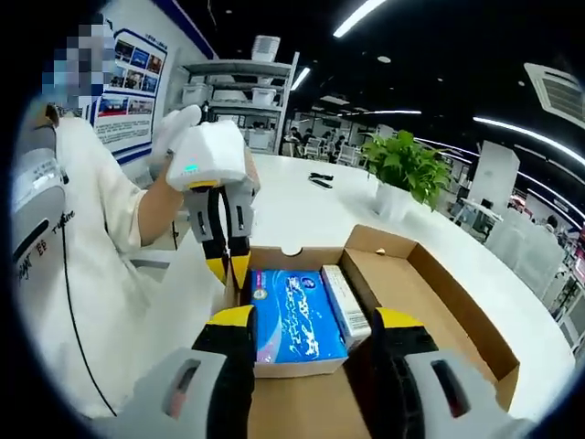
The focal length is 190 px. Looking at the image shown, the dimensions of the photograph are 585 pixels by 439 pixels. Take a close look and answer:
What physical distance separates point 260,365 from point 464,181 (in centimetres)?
581.4

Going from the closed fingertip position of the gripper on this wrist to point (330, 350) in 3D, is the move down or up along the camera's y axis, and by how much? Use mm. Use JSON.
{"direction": "down", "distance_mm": 71}

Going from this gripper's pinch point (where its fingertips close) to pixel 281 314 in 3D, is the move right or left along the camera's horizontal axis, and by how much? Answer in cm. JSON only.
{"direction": "left", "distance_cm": 4.0}

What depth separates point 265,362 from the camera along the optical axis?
0.447 ft

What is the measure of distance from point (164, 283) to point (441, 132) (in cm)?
586.8

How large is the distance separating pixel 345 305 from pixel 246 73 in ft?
9.45

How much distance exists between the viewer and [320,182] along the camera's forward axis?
0.91m

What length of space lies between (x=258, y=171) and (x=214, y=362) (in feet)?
3.23

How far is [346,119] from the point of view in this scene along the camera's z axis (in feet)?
16.59

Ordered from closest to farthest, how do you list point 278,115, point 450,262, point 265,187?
point 450,262 → point 265,187 → point 278,115

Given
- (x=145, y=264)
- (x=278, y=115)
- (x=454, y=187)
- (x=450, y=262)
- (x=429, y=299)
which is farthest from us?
(x=454, y=187)

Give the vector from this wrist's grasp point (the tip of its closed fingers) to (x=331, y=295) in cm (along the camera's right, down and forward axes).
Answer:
(1.8, 3.6, 9.9)

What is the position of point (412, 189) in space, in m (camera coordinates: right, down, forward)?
(0.356, -0.112, 0.580)

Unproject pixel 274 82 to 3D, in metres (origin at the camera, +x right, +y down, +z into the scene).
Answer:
(-0.593, -2.509, 2.757)

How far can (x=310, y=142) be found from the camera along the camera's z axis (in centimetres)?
517.7

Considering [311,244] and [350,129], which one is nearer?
[311,244]

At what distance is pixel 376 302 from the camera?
187 millimetres

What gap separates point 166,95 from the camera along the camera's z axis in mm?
1617

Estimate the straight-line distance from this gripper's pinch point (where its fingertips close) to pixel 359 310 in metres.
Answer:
0.10

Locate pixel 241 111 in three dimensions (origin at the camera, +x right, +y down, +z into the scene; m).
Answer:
(-0.907, -1.535, 2.220)

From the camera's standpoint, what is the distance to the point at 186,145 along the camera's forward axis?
0.12 m

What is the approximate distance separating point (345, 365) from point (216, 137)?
284mm

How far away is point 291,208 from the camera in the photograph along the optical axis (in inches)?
23.25

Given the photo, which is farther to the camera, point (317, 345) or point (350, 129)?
point (350, 129)

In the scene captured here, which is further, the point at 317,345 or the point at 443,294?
the point at 443,294

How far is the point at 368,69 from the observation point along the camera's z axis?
2.69m

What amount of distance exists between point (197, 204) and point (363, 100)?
5.53m
